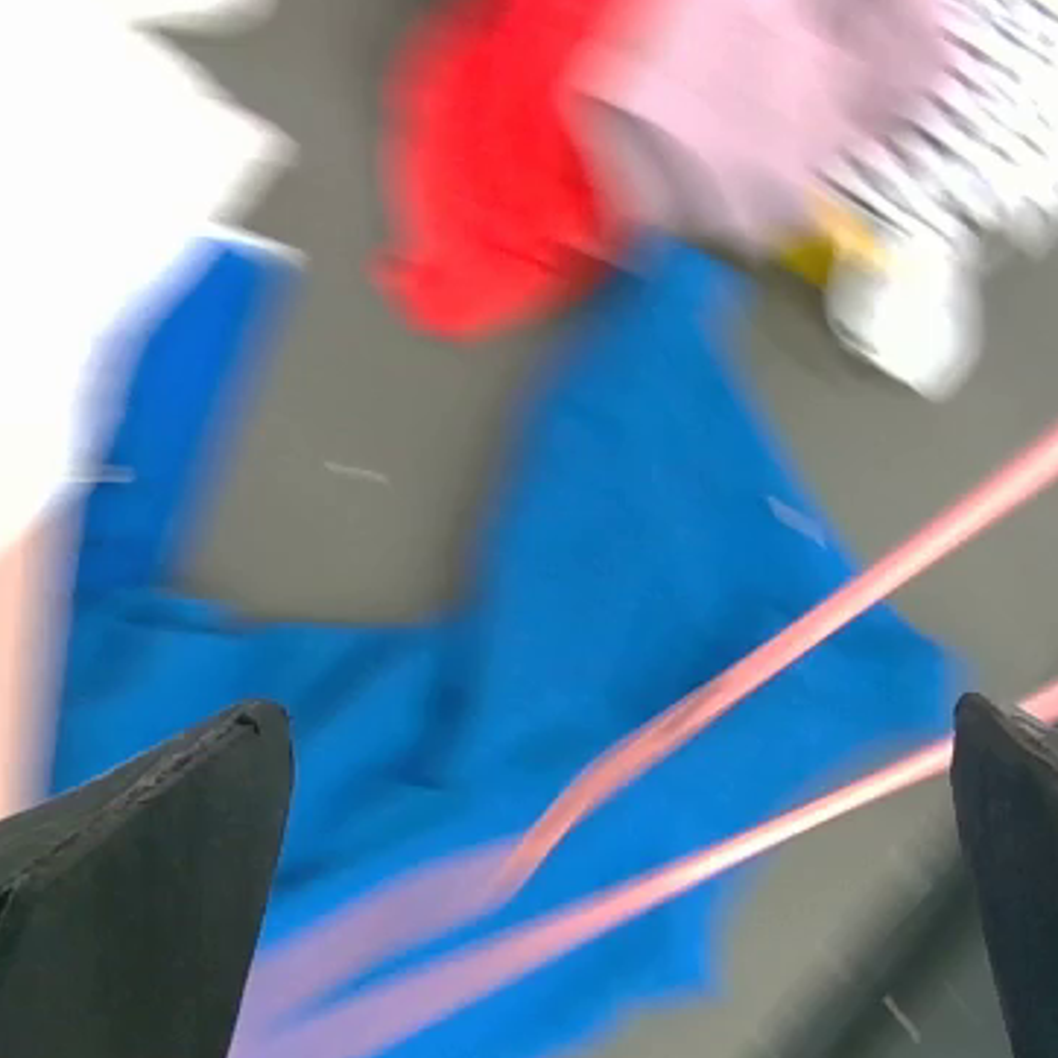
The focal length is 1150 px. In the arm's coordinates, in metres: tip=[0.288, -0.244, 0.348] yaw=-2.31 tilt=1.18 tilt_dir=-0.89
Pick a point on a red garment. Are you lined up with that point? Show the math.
Red garment: pixel (507, 226)
Going straight down, the gripper lands at: (344, 843)
Offset right in the picture ≈ 0.054 m
Offset up in the picture ≈ 0.273 m
Picture right, in the arm's axes = (cos(yaw), sin(yaw)) = (cos(-2.31), sin(-2.31)) = (-0.674, -0.739)
Picture up, in the arm's axes = (-sin(yaw), cos(yaw)) = (0.739, -0.674)
Move = offset right × picture right + offset up × picture up = 0.054 × (-0.674, -0.739) + 0.273 × (0.739, -0.674) = (0.165, -0.224) m
Goal = tip + move = (0.288, -0.244) + (0.165, -0.224) = (0.453, -0.468) m
Distance to move = √(0.165² + (-0.224)²) = 0.278 m
Lined up (within 0.02 m)? 0.278 ≥ 0.02, so no
